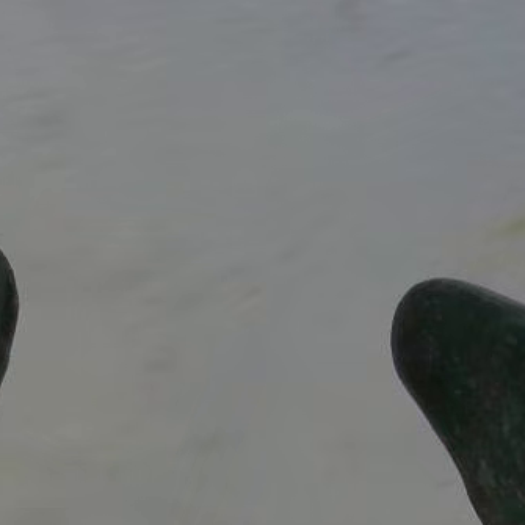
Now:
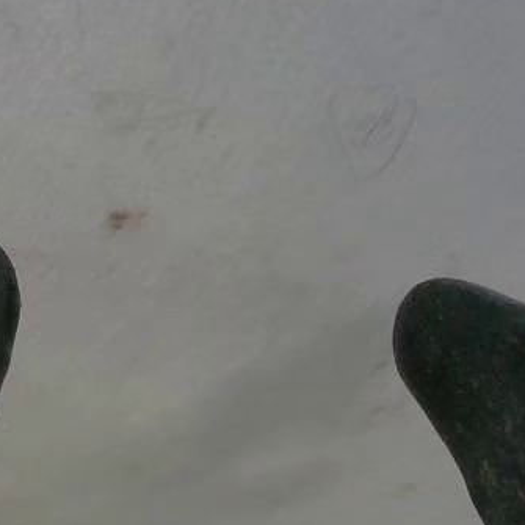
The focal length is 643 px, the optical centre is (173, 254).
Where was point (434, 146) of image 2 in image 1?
[99, 138]
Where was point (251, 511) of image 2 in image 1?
[95, 473]
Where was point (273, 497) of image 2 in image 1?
[106, 457]
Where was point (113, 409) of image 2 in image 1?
out of view
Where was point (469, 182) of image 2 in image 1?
[136, 163]
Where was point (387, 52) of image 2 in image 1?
[37, 71]
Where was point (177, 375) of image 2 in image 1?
out of view
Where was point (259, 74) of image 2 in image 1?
out of view
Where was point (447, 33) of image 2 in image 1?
[72, 54]
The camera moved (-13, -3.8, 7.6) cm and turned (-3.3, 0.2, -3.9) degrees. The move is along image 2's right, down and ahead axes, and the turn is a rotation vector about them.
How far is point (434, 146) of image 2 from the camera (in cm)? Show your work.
Same point in image 1: (99, 138)
Lens distortion: small
Without the rotation = (99, 138) rotated by (3.3, -0.2, 3.9) degrees = (105, 94)
Shift in x = 105 - 434 = -329 px
Pixels from centre = 105 - 173 = -68 px
Depth = (focal length × move right - pixels from centre × move ahead) / shift = (643 × (-13) - (-68) × 7.6) / (-329) = (-8359 - (-516.8)) / (-329) = -7842.2 / (-329) = 23.8 cm
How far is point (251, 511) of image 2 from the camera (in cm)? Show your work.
Same point in image 1: (95, 473)
Lens distortion: small
Without the rotation = (95, 473) rotated by (3.3, -0.2, 3.9) degrees = (81, 427)
Shift in x = 81 - 251 = -170 px
Pixels from centre = 81 - 173 = -92 px
Depth = (focal length × move right - pixels from centre × move ahead) / shift = (643 × (-13) - (-92) × 7.6) / (-170) = (-8359 - (-699.2)) / (-170) = -7659.8 / (-170) = 45.1 cm
